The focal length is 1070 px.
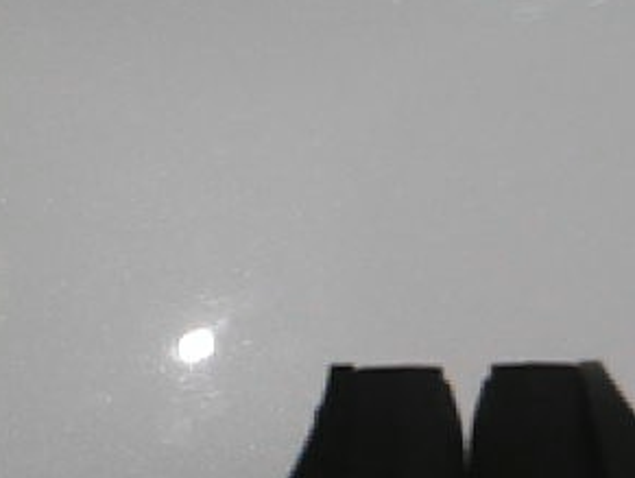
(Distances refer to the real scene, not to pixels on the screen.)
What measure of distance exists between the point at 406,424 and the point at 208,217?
272 mm

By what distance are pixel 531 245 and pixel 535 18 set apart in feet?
0.364

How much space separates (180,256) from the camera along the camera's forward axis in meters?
0.361

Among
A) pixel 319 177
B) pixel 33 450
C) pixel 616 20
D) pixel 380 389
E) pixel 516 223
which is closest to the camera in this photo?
pixel 380 389

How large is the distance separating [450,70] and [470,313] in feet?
0.355

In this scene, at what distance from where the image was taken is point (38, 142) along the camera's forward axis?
15.81 inches

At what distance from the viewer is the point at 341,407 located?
4.18 inches

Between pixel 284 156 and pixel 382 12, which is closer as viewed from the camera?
pixel 284 156

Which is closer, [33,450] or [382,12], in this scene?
[33,450]

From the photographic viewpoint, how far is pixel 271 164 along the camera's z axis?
0.379 meters

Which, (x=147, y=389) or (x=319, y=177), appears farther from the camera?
(x=319, y=177)

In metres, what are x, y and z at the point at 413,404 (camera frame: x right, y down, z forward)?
(0.009, 0.016, 0.106)

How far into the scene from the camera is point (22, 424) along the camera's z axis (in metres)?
0.333

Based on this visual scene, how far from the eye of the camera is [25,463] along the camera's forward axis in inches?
12.79

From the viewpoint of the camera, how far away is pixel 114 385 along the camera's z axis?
0.336m

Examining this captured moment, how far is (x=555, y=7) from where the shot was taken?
1.349 feet

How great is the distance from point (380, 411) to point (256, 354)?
232 millimetres

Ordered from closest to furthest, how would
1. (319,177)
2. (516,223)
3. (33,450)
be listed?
(33,450) → (516,223) → (319,177)

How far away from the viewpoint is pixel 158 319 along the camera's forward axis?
348mm

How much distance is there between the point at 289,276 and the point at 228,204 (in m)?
0.039

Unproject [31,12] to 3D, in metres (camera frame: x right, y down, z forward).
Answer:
(-0.114, -0.092, 0.447)

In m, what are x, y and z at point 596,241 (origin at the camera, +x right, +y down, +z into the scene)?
(0.090, 0.001, 0.341)

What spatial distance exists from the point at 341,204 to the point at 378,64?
0.068 metres
